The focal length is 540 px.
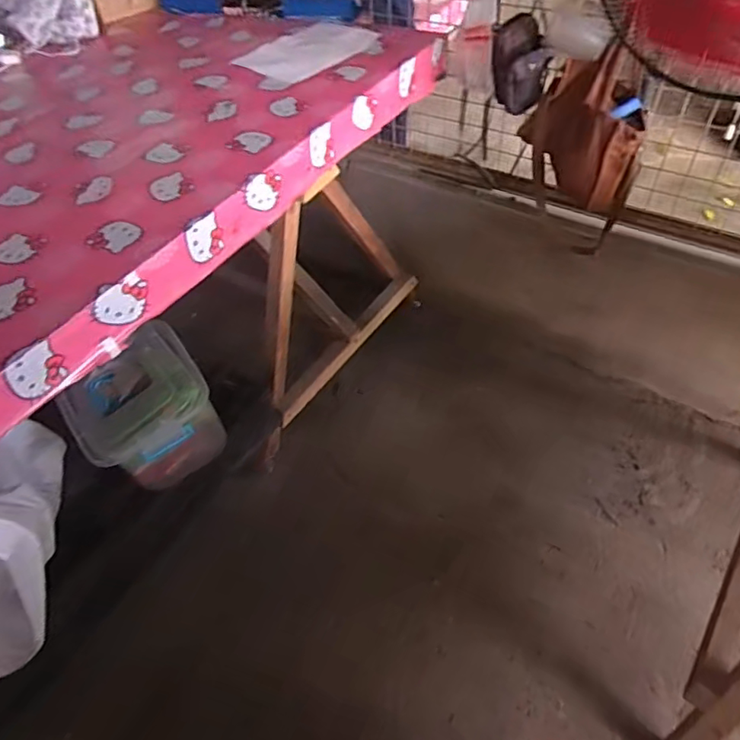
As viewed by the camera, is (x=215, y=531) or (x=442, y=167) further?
(x=442, y=167)

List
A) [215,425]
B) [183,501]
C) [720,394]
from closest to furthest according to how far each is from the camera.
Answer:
[215,425]
[183,501]
[720,394]

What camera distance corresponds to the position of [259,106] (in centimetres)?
110.5

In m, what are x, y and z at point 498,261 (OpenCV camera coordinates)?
(0.421, -0.356, 1.766)

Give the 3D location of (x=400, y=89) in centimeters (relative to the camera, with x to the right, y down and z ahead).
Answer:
(6.6, -61.7, 118.4)

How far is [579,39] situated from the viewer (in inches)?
43.01

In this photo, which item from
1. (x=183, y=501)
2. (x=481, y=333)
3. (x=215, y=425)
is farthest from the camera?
(x=481, y=333)

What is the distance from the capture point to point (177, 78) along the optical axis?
48.46 inches

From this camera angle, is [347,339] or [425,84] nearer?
[425,84]

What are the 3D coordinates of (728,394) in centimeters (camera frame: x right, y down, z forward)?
(99.6, 6.9, 149.7)

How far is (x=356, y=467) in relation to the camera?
5.078ft

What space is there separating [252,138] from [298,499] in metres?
0.903

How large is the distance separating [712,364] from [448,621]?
1.018 meters

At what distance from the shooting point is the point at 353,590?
134.6cm

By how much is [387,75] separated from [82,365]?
830 mm

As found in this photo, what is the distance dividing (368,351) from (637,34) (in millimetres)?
1118

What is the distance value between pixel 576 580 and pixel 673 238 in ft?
2.829

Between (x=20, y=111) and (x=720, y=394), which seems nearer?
(x=20, y=111)

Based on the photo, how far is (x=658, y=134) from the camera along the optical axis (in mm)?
1173

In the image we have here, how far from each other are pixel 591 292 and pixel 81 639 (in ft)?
5.369

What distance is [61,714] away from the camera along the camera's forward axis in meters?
1.129

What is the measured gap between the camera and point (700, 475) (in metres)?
1.442

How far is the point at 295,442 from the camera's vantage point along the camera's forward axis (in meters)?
1.561
